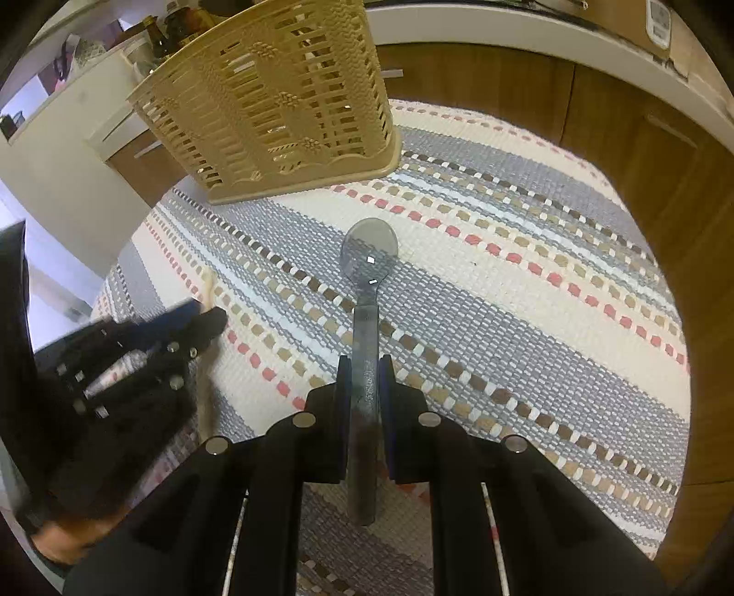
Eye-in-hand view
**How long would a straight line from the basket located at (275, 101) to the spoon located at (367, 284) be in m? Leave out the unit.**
0.128

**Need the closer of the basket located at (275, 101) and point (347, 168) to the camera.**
basket located at (275, 101)

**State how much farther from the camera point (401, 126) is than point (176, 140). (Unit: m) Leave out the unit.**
0.054

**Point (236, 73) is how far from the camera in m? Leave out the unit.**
0.114

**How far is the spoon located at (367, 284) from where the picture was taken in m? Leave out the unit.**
0.153

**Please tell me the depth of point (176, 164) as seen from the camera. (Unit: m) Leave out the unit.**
0.476

